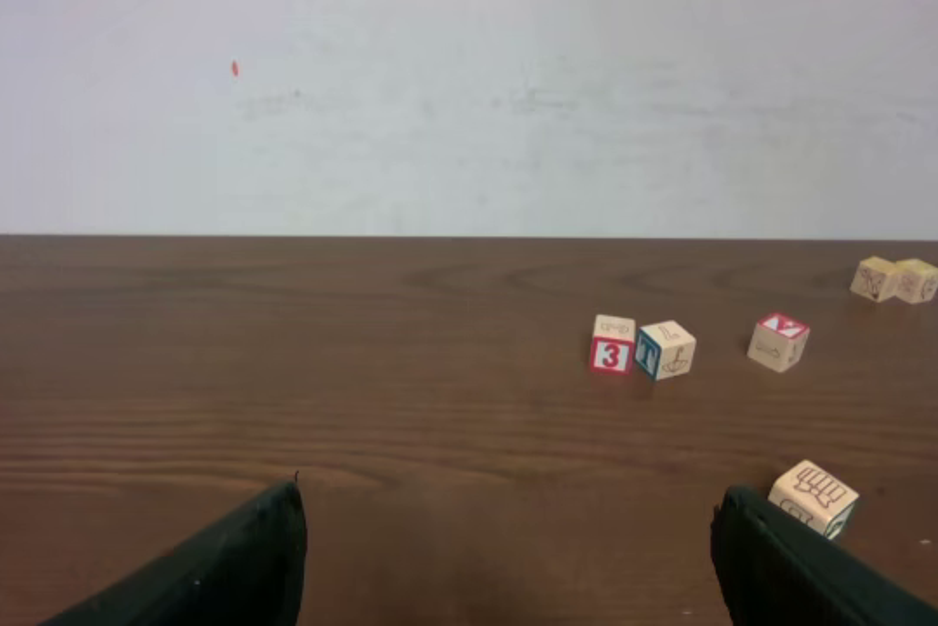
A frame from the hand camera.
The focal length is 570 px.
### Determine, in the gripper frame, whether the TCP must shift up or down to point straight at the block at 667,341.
Down

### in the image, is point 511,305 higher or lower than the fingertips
Higher

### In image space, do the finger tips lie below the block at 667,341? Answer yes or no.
Yes

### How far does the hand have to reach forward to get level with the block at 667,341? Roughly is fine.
28 cm

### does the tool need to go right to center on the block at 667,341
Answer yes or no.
Yes

